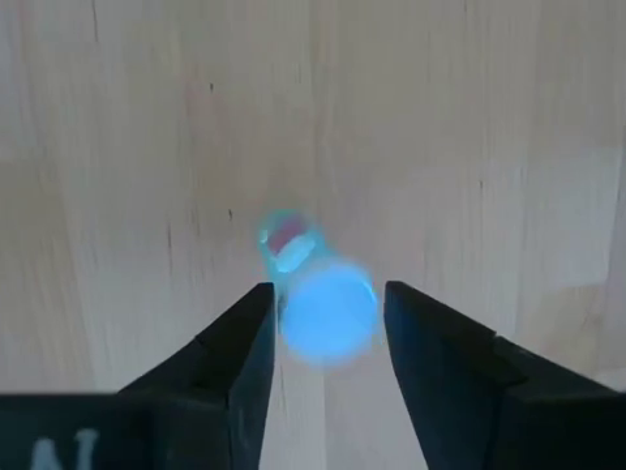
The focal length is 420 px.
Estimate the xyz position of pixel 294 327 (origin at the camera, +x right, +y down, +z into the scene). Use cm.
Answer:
(-0.5, 2.3, 10.6)

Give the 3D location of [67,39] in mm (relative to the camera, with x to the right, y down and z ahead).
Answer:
(-84, -67, 135)

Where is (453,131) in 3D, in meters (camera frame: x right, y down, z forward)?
(0.057, -0.042, 0.173)

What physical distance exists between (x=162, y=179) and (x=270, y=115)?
4.7 cm

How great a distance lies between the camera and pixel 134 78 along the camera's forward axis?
0.468ft

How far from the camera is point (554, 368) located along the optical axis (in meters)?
0.066

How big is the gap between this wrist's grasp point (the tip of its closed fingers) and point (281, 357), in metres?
0.079

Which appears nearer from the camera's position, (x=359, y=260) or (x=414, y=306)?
(x=414, y=306)

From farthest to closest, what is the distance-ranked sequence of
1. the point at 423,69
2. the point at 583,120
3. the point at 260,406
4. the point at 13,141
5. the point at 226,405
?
the point at 583,120, the point at 423,69, the point at 13,141, the point at 260,406, the point at 226,405

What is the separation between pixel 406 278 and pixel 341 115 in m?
0.074

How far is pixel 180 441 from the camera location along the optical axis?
39mm

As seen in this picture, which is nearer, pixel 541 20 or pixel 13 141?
pixel 13 141

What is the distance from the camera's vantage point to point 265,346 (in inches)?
3.26

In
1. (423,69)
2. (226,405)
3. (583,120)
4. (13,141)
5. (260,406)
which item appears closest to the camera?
(226,405)

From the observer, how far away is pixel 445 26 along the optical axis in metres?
0.163

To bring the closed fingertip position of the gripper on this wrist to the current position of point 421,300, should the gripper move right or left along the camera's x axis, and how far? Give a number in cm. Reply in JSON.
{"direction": "right", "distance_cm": 2.0}

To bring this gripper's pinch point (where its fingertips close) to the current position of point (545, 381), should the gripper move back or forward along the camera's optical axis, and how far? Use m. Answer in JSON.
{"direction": "back", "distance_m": 0.049}

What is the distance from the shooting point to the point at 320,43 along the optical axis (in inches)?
6.07

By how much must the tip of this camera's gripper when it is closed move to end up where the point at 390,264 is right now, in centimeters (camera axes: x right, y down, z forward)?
(2.9, -0.5, 7.1)

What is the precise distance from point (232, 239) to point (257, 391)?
93mm

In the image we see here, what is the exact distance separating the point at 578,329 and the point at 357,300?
0.158 meters

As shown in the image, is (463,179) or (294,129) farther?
(463,179)

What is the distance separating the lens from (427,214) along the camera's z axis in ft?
0.588

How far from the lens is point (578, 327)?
0.210m

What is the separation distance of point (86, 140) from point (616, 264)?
0.239m

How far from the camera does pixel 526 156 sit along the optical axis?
183 millimetres

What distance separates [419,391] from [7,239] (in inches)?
5.85
